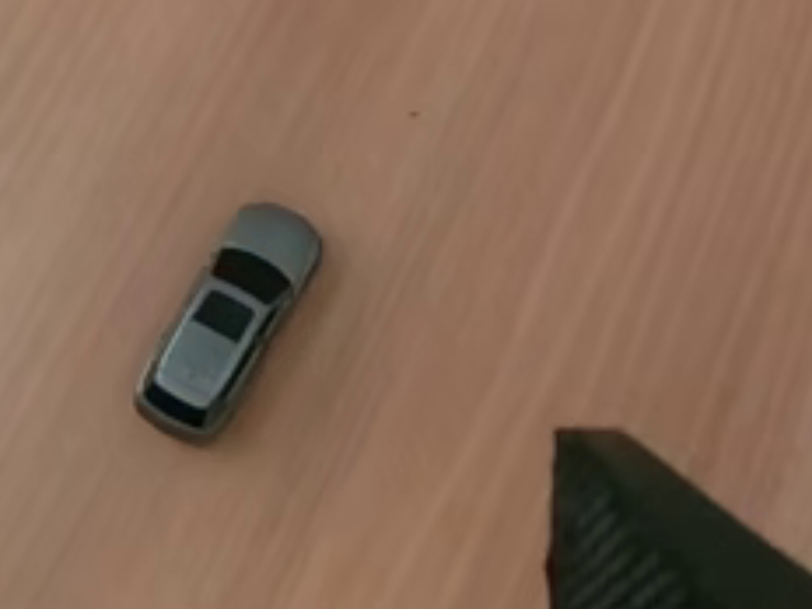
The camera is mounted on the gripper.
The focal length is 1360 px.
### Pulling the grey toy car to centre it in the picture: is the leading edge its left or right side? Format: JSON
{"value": "right"}

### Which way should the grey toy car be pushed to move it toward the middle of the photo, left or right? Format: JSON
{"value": "right"}

